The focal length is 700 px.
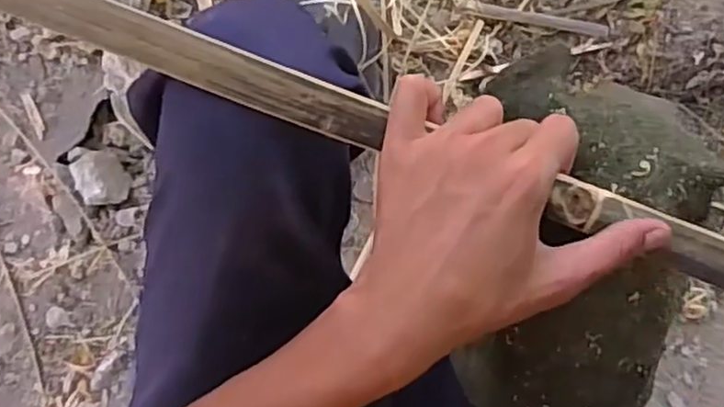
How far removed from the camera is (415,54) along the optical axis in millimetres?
907

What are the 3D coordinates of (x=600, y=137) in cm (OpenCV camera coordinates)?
(13.4, -3.7, 37.6)

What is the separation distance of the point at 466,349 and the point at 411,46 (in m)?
0.514

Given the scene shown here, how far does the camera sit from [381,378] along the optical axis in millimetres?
335

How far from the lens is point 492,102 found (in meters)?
0.364

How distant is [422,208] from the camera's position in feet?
1.089

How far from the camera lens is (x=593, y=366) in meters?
0.411

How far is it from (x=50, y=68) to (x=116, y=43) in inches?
28.13

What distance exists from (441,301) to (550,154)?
0.088m

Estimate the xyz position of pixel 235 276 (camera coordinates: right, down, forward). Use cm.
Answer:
(-7.2, 4.2, 42.3)

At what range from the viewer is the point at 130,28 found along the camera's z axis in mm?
364

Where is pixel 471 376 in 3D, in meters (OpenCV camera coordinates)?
(0.077, 0.116, 0.480)

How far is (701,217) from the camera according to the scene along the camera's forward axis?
38.6cm

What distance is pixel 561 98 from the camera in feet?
1.291

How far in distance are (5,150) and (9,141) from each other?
0.62 inches

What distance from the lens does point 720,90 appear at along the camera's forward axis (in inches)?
33.84
